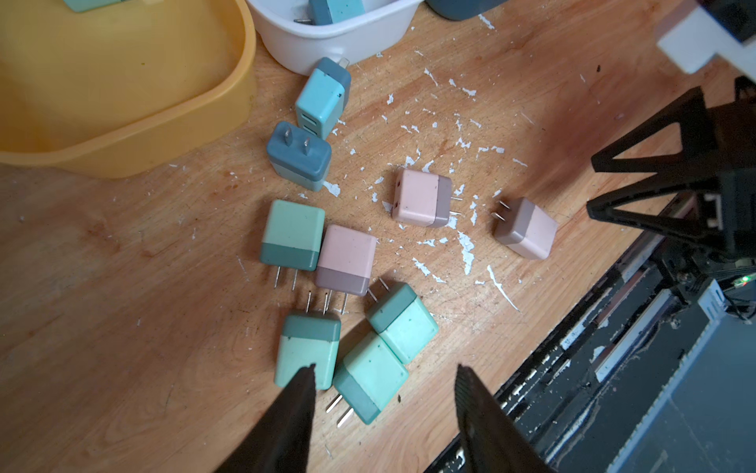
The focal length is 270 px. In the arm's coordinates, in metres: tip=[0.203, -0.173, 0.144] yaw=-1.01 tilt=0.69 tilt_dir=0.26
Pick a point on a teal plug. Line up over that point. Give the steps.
Teal plug: pixel (400, 317)
Spot straight below the gripper: (345, 323)
Error right in the picture ≈ 0.039 m
Error up in the picture ≈ 0.007 m
Picture right, in the arm's axes = (cos(yaw), sin(yaw)) = (cos(-1.01), sin(-1.01)) = (0.532, -0.847)
Picture up, in the arm's axes = (-sin(yaw), cos(yaw)) = (0.847, 0.532)
Move = error right * picture right + error up * picture up = 0.039 * (0.532, -0.847) + 0.007 * (0.847, 0.532) = (0.027, -0.029) m
Target = tip + move = (0.203, -0.173) + (0.027, -0.029) = (0.230, -0.202) m
Distance to move = sqrt(0.027^2 + (-0.029)^2) = 0.040 m
Lined up to begin with (within 0.02 m)? 0.040 >= 0.02, so no
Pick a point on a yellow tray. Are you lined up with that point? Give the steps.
Yellow tray: pixel (127, 81)
Spot straight below the gripper: (345, 323)
Error right in the picture ≈ -0.172 m
Error up in the picture ≈ 0.174 m
Picture right, in the arm's axes = (cos(yaw), sin(yaw)) = (cos(-1.01), sin(-1.01)) = (0.532, -0.847)
Picture up, in the arm's axes = (-sin(yaw), cos(yaw)) = (0.847, 0.532)
Move = error right * picture right + error up * picture up = -0.172 * (0.532, -0.847) + 0.174 * (0.847, 0.532) = (0.056, 0.238) m
Target = tip + move = (0.203, -0.173) + (0.056, 0.238) = (0.259, 0.065) m
Distance to move = sqrt(0.056^2 + 0.238^2) = 0.244 m
Lined up (within 0.02 m)? 0.244 >= 0.02, so no
